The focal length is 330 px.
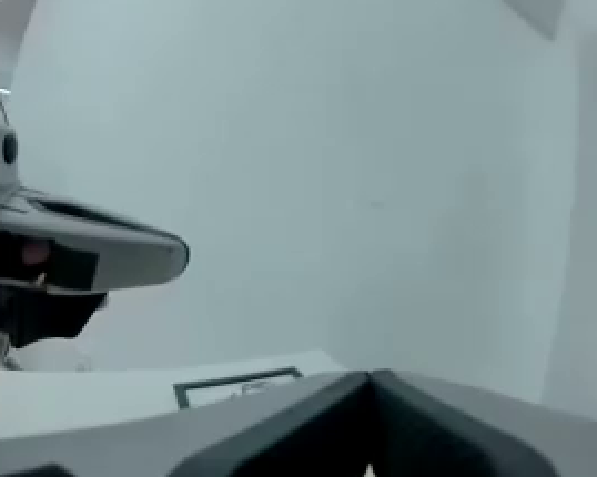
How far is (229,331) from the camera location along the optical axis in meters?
0.897

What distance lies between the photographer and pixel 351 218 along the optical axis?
2.432ft

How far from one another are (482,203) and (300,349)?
542 millimetres

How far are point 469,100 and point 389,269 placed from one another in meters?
0.411

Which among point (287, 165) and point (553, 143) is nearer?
point (553, 143)

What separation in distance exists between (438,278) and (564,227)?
0.281 meters

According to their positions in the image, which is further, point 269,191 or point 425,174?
point 269,191

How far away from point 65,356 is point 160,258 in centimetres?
144.1

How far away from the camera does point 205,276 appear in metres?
0.921

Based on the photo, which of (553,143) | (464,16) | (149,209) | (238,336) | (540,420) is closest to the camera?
(540,420)

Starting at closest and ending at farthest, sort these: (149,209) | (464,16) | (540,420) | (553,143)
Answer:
(540,420)
(553,143)
(464,16)
(149,209)

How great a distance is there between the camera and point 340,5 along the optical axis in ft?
2.384

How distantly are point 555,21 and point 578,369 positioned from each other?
67.9cm

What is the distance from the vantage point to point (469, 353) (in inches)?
25.36

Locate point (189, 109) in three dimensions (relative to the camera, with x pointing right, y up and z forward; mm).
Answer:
(-325, 366, 932)

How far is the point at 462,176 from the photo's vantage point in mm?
633

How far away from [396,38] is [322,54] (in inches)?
7.29

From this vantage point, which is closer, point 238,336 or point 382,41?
point 382,41

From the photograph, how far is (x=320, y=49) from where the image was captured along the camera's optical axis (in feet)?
2.475

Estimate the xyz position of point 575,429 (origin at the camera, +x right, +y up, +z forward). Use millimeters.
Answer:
(60, -46, 55)

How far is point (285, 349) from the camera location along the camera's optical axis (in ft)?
2.717

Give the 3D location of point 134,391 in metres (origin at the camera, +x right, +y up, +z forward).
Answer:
(-0.250, -0.229, 0.477)

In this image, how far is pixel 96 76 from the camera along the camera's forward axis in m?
1.138
